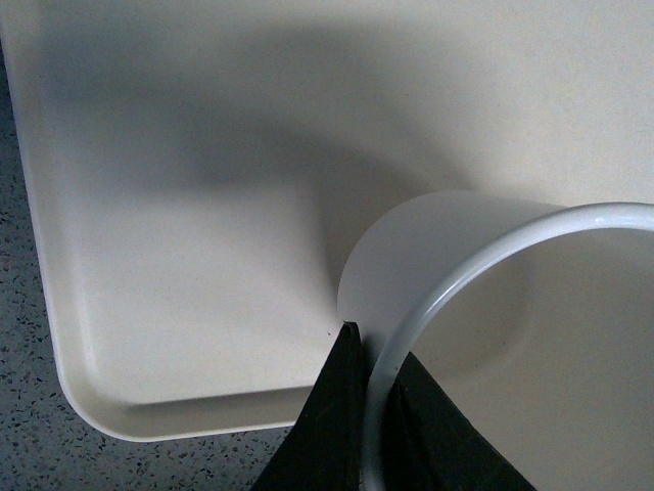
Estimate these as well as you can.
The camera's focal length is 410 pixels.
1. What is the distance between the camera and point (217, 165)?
6.3 inches
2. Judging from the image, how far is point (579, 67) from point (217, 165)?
6.2 inches
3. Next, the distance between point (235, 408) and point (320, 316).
2.0 inches
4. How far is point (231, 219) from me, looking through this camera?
6.4 inches
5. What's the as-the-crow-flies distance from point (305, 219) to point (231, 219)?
1.1 inches
